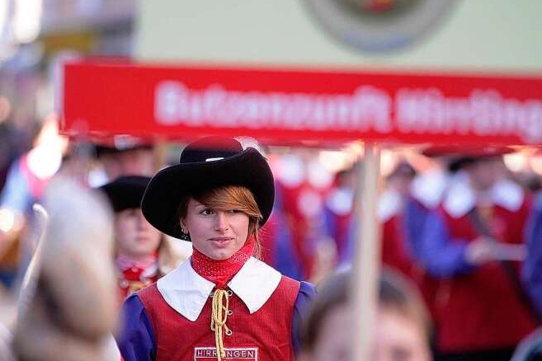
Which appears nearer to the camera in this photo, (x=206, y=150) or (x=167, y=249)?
(x=206, y=150)

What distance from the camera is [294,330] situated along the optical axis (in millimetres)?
9949

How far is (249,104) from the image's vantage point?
5690 mm

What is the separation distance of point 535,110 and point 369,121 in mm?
333

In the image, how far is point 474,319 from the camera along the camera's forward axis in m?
20.4

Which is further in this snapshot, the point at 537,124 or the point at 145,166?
the point at 145,166

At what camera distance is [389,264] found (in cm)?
2641

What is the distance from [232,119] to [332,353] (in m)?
0.56

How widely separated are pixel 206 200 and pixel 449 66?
435cm

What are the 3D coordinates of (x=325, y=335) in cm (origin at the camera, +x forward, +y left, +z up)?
(604, -11, -31)

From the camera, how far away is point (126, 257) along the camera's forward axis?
42.0ft

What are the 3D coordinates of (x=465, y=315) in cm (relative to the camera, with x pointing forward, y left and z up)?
(2054, -132, -91)

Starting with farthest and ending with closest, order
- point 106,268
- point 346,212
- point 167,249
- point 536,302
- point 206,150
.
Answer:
point 346,212, point 536,302, point 167,249, point 206,150, point 106,268

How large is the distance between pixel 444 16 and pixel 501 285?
49.5 ft

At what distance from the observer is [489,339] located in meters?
20.2

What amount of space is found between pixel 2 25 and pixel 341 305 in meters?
71.2

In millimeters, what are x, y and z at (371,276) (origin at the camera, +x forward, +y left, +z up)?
(5649, -187, -179)

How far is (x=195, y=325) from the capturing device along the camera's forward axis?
9.90m

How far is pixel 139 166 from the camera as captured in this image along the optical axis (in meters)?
17.7

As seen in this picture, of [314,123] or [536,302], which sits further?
[536,302]

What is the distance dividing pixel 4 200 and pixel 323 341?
24.6m

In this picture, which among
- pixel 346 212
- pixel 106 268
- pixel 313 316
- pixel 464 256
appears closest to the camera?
pixel 106 268

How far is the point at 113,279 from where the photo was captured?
5113 millimetres
